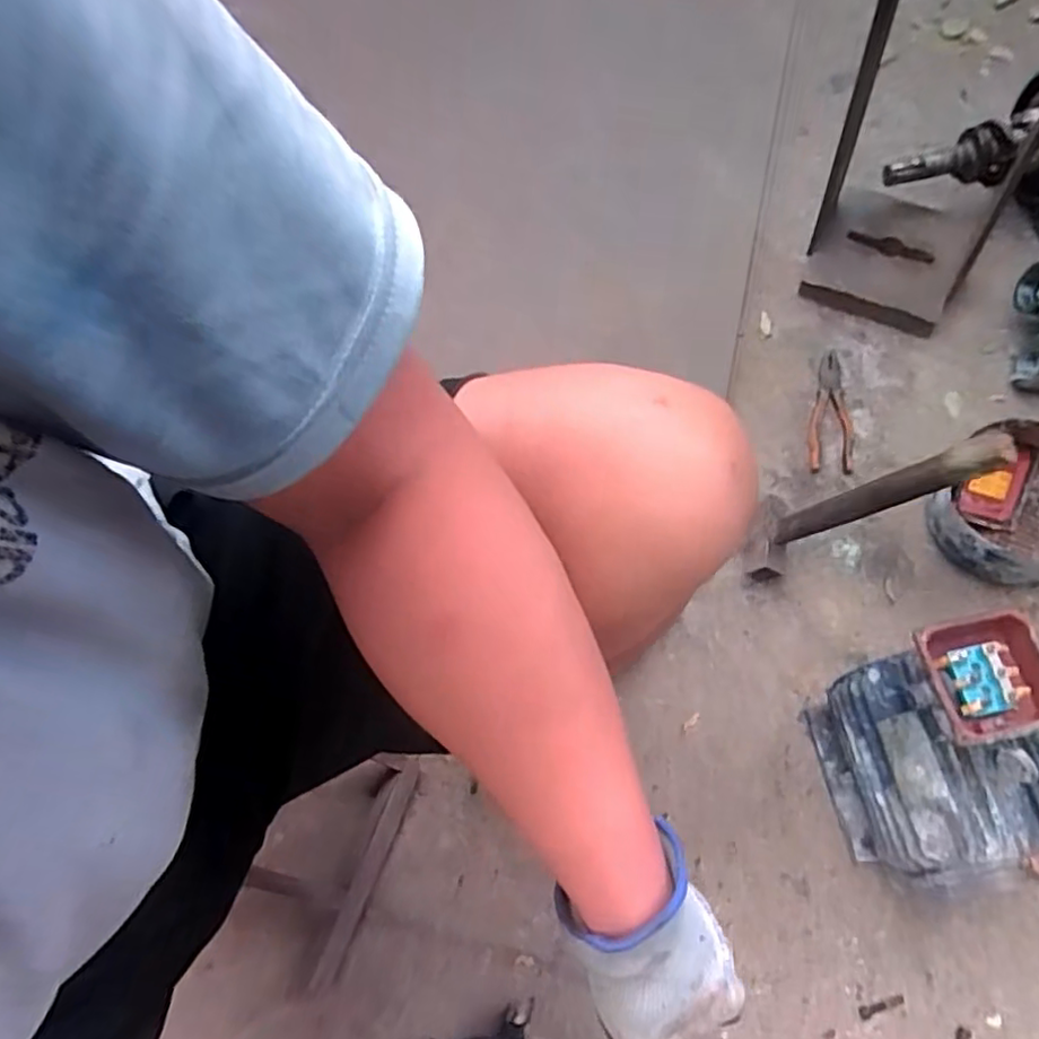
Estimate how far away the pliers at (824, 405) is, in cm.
95.5
